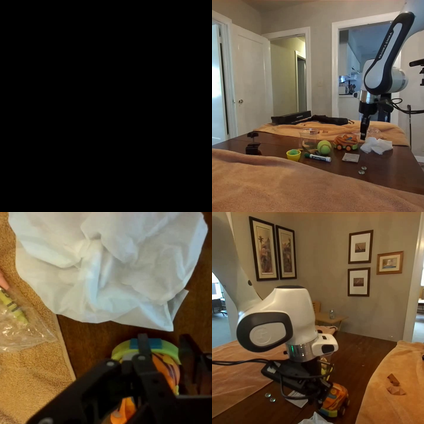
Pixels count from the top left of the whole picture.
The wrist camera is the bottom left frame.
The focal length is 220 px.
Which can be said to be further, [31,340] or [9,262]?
[31,340]

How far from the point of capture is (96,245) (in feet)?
0.55

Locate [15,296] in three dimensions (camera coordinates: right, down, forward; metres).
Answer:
(-0.094, -0.022, 0.235)

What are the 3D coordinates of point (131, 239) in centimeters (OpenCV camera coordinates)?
(2.0, -6.1, 16.8)

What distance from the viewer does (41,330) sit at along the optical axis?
9.68 inches

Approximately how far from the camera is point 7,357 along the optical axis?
272 millimetres

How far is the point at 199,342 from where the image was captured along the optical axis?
0.23 meters

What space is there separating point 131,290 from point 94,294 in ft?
0.11

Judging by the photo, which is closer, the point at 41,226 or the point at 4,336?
the point at 41,226

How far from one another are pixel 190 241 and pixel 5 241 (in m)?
0.17

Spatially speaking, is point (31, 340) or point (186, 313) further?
point (31, 340)

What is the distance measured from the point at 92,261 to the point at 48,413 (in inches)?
4.73

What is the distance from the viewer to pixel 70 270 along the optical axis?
187mm

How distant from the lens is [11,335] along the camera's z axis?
25.6 cm

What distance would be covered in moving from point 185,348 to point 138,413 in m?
0.08

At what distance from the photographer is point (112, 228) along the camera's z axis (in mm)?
162

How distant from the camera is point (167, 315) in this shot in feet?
0.67
